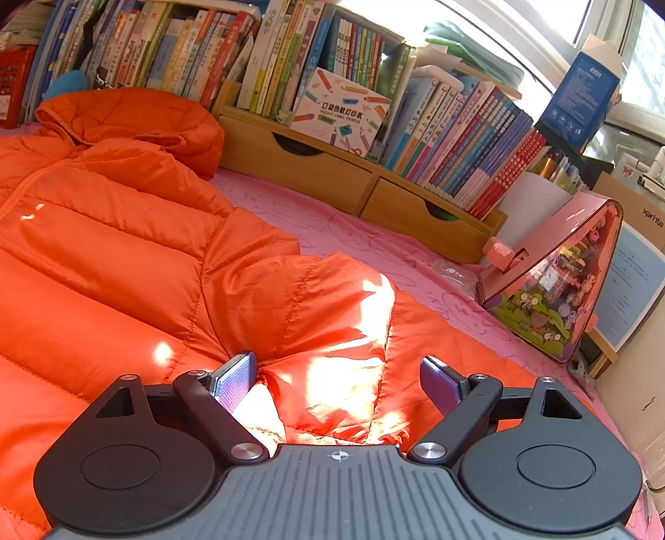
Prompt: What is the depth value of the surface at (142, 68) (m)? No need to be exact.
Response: 0.30 metres

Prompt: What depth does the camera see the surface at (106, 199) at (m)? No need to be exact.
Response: 0.17 metres

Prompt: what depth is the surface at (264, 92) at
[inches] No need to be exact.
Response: 16 inches

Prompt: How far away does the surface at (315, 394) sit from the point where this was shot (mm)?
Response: 133 millimetres

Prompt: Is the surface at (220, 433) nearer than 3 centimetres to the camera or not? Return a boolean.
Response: false

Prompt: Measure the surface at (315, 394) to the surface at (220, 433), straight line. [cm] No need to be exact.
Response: 7 centimetres

